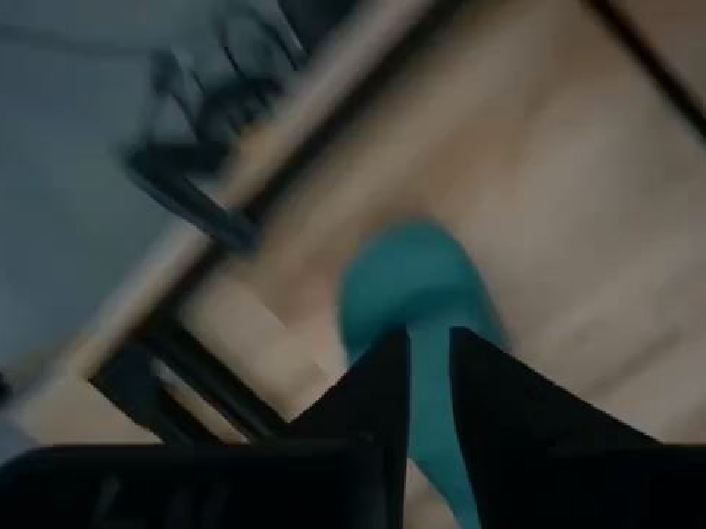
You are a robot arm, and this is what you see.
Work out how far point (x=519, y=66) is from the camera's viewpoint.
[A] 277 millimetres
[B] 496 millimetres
[A] 277 millimetres
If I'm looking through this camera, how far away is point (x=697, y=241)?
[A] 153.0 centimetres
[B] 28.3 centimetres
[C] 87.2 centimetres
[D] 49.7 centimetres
[B] 28.3 centimetres
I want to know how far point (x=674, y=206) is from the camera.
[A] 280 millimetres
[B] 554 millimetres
[A] 280 millimetres
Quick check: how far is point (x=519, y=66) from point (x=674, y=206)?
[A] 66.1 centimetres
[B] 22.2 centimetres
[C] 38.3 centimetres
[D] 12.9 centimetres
[D] 12.9 centimetres
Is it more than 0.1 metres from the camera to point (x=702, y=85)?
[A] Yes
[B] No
[A] Yes
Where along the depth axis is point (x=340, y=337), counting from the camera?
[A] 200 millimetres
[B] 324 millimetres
[B] 324 millimetres
